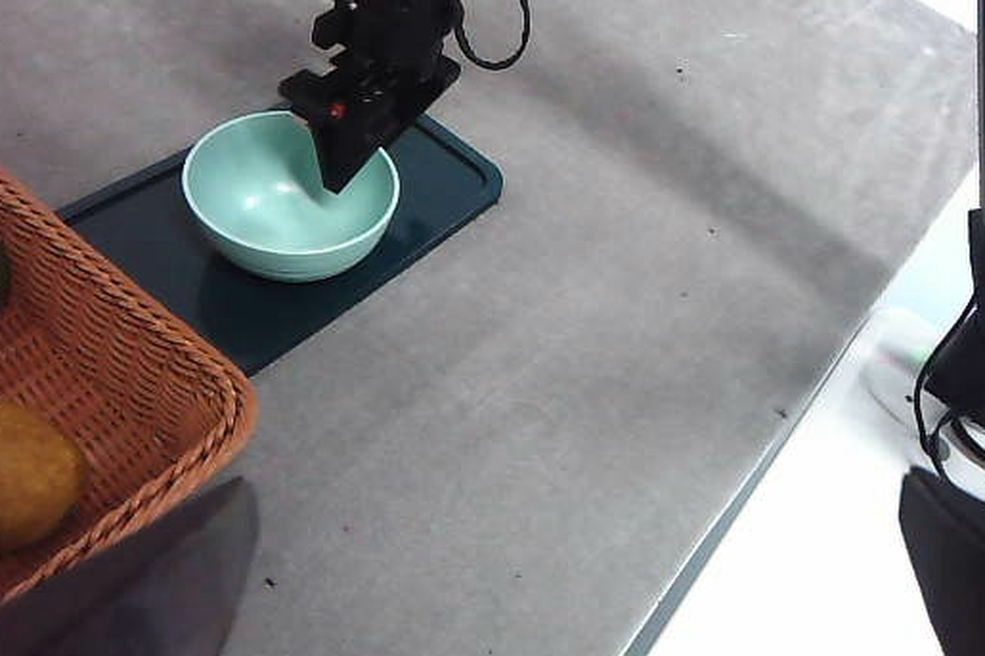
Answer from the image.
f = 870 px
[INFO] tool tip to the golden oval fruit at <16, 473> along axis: 221 mm.
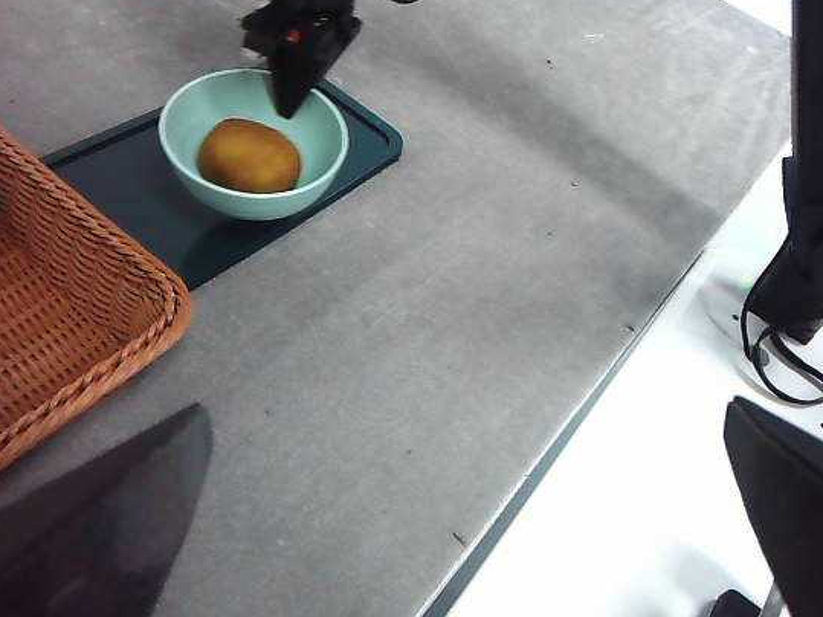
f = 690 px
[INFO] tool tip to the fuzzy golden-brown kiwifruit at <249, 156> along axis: 397 mm.
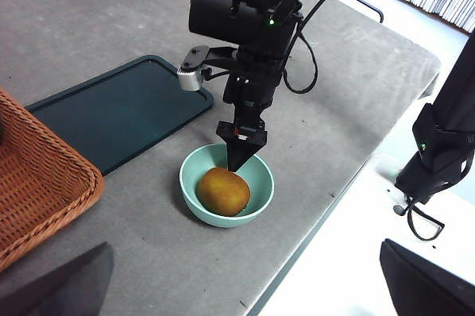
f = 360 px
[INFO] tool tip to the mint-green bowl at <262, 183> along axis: 349 mm.
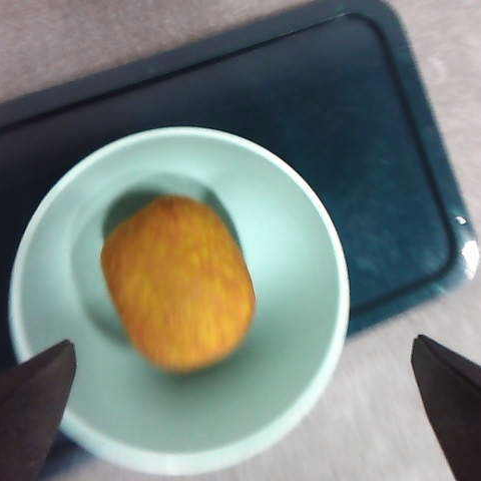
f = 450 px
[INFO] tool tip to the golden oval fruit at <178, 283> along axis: 54 mm.
